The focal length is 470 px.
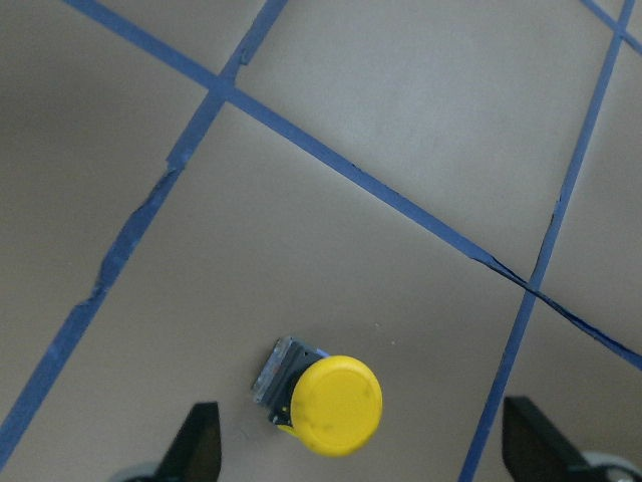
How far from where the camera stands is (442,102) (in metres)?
0.305

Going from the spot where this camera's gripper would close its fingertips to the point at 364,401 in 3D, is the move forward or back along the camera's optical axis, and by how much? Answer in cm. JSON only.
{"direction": "forward", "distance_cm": 2.4}

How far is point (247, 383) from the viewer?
24.3cm

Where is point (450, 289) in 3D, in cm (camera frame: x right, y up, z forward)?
(8.0, -3.1, 29.3)

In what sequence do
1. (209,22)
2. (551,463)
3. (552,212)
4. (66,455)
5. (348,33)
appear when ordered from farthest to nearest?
(552,212), (348,33), (209,22), (66,455), (551,463)

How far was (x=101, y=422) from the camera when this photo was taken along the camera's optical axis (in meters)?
0.217

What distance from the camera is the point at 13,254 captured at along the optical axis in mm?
211

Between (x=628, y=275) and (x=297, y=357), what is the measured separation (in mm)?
276

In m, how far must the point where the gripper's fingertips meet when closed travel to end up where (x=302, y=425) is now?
0.028

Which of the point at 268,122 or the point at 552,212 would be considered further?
the point at 552,212

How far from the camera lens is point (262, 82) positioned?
26.2 centimetres

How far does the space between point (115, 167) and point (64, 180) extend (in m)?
0.024

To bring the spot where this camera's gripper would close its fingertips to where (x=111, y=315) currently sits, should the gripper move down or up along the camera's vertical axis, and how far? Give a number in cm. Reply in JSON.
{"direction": "up", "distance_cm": 2.2}

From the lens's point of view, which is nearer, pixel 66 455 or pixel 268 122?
pixel 66 455

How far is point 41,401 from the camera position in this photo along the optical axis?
0.688 feet

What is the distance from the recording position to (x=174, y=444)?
120 millimetres

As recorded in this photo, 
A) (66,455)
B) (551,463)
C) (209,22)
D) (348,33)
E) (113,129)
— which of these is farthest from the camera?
(348,33)

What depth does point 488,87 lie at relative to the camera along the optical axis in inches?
12.60

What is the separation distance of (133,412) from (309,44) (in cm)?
22.0

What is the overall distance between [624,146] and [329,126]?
0.816ft

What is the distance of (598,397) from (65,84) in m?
0.383

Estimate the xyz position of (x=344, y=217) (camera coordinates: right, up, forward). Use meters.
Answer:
(0.013, 0.014, 0.272)

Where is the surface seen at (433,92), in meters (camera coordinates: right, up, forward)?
(0.072, 0.096, 0.303)

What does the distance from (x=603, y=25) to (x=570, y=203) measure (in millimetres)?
155

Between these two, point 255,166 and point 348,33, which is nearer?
point 255,166

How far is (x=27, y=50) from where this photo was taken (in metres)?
0.221

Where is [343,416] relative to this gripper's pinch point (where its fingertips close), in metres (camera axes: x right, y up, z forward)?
(-0.004, -0.010, 0.020)
